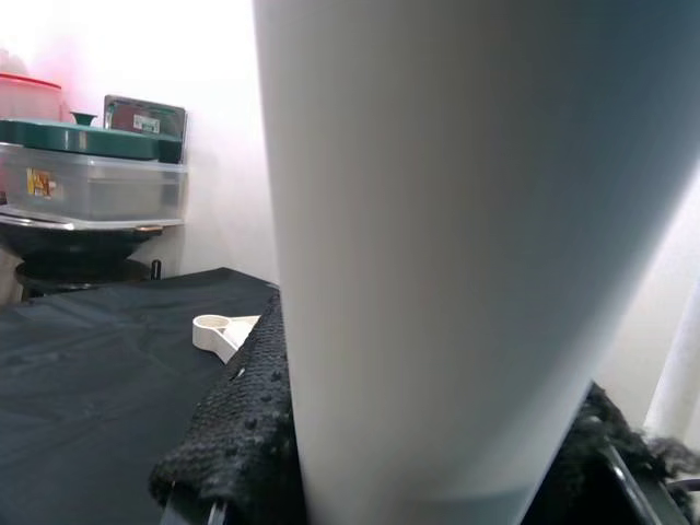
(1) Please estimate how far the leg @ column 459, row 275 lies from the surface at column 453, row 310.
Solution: 0.2 inches.
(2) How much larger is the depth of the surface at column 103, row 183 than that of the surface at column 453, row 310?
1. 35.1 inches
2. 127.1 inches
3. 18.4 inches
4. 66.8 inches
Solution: 1
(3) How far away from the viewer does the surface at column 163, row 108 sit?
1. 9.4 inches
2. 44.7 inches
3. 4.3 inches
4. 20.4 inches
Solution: 2
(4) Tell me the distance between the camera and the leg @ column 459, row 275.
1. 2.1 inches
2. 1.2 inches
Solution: 1
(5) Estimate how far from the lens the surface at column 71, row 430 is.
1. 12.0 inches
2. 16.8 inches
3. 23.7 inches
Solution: 2
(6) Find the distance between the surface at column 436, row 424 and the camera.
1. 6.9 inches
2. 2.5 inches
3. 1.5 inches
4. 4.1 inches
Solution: 2
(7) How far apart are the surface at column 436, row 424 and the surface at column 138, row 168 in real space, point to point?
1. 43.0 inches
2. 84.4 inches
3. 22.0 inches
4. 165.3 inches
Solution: 1
